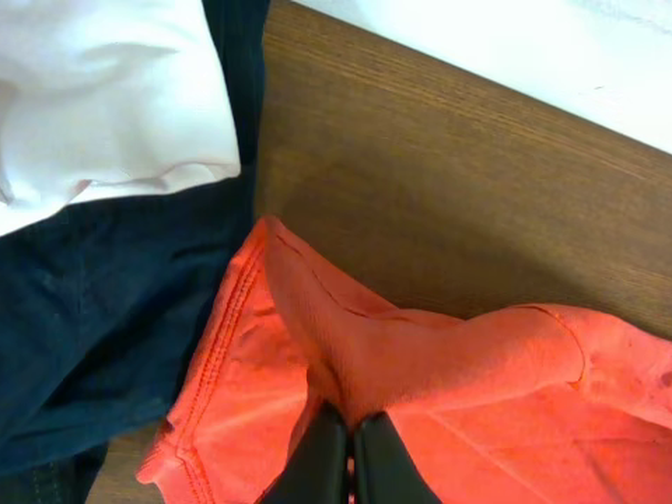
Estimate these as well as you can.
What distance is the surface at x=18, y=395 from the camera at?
The depth is 6 in.
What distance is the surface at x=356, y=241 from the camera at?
The depth is 10 in.
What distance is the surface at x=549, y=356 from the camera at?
The depth is 10 in.
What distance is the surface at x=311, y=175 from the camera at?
The depth is 10 in.
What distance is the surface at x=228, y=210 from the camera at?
The depth is 9 in.
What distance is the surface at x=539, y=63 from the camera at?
The depth is 10 in.
